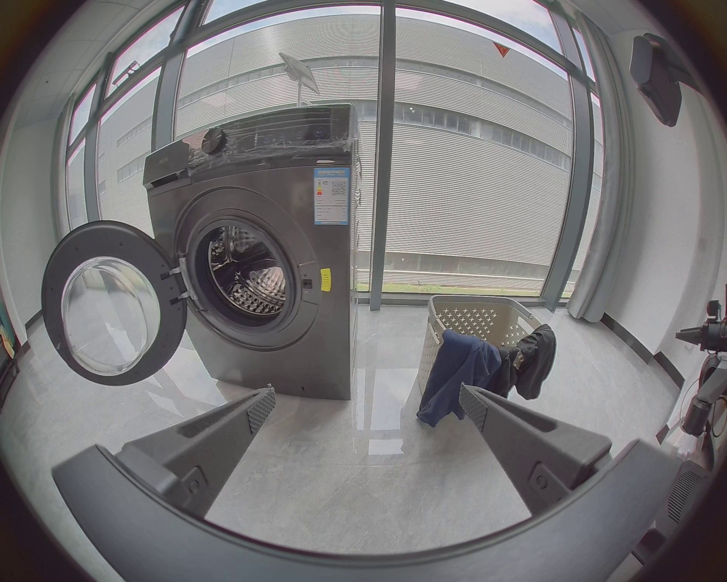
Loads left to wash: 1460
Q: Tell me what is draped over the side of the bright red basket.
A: The basket is beige rather than red, and dark clothes are draped over its side.
Q: How much distance separates the camera from the beige laundry basket at (474, 315), in cm?
A: About 68.6 centimeters.
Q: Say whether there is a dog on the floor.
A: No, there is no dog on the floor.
Q: What's the camera's distance to the grey washing machine at (264, 265), in cm?
A: About 60.8 centimeters.
Q: What's the z-distance of the black garment at (535, 357) from the camera, in cm?
A: About 42.7 centimeters.
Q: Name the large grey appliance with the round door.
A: A washing machine
Q: the depth at the blue garment at (457, 366), in cm?
A: About 43.6 centimeters.
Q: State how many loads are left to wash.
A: 1460 loads
